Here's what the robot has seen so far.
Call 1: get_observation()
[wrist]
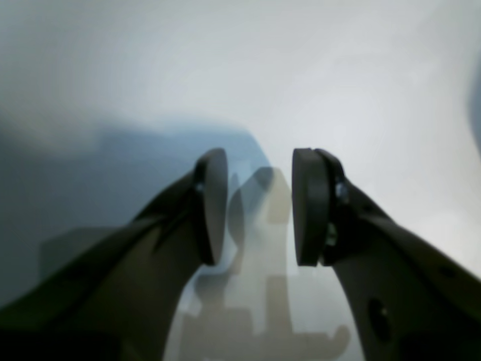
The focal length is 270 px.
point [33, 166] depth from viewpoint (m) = 0.145
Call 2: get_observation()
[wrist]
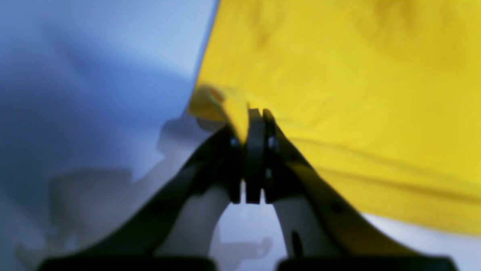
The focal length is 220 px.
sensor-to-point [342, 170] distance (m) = 0.173
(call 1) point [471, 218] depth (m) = 0.136
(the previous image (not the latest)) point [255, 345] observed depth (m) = 0.139
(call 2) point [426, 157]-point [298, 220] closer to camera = point [298, 220]
